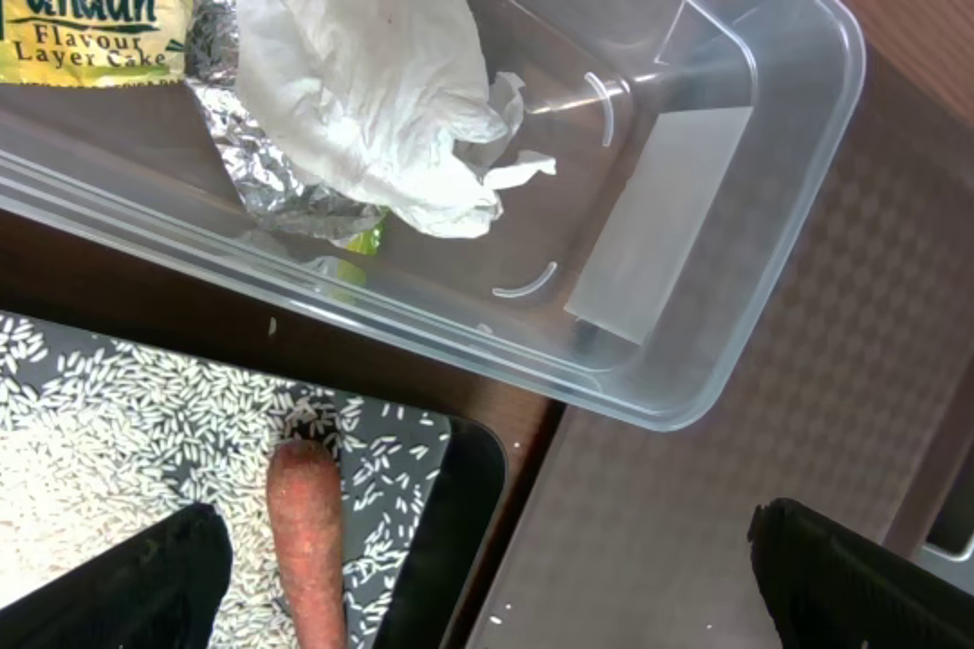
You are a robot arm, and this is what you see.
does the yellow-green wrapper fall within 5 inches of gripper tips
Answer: No.
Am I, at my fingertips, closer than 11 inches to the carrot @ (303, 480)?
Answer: Yes.
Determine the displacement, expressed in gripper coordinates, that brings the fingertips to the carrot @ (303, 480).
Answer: Left 2.6 inches, down 2.8 inches, forward 3.7 inches.
